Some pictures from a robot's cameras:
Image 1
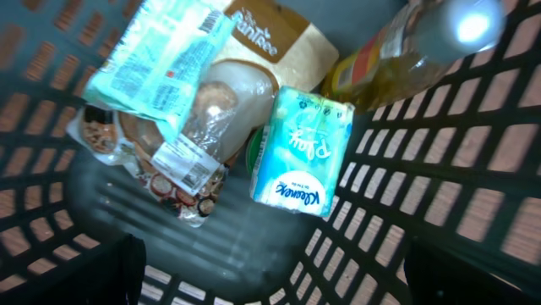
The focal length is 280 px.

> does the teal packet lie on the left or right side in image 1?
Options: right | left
left
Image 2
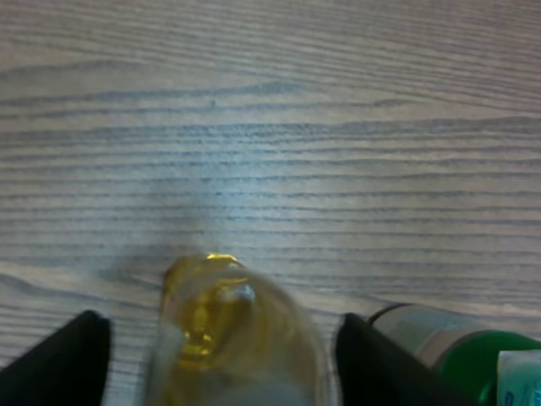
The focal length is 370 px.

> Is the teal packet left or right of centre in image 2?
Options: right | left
right
